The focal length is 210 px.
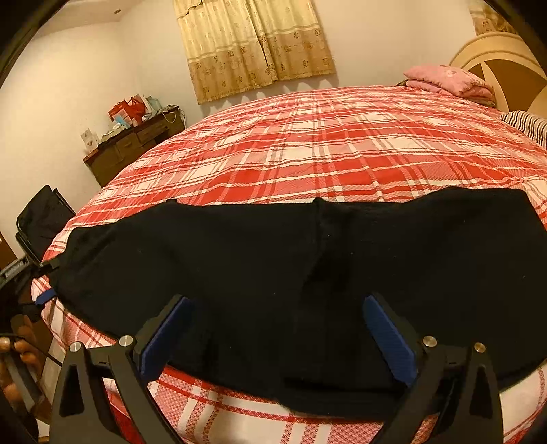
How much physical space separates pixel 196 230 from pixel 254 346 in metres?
0.118

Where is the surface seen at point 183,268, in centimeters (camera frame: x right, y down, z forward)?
(-7.3, 2.8, 15.6)

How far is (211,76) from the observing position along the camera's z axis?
68.32 inches

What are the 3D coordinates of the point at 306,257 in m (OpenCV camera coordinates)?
(0.020, 0.015, 0.135)

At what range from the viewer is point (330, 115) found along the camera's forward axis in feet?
1.450

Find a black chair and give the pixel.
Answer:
(41,219)

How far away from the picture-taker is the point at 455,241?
10.4cm

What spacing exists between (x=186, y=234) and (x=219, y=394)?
138mm

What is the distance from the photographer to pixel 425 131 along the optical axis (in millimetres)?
278

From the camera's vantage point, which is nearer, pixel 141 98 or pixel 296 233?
pixel 296 233

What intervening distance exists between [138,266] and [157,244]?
30mm

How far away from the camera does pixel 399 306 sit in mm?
95

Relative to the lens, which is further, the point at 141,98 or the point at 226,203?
the point at 141,98

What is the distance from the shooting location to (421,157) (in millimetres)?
208

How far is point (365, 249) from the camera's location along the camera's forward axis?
124 mm

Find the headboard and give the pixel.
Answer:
[496,51]

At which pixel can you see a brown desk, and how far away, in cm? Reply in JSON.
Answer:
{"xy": [133, 147], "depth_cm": 148.4}

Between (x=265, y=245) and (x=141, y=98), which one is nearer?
(x=265, y=245)

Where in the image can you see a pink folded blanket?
(448,80)

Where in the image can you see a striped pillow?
[527, 125]

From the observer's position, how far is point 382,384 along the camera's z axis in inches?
2.76

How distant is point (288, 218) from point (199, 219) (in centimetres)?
8.6
